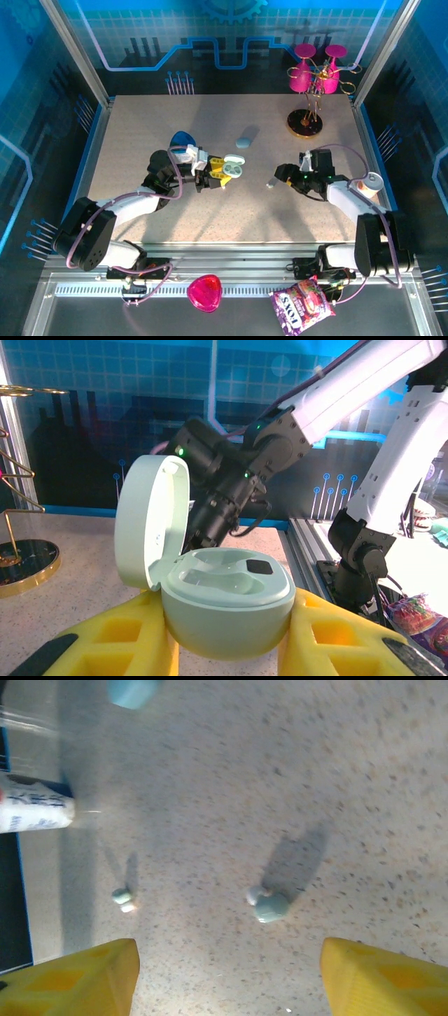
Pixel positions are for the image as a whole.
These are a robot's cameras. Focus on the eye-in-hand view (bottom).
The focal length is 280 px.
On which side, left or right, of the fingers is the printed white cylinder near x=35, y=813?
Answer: Left
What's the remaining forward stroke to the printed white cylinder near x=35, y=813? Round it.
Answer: Approximately 25 centimeters
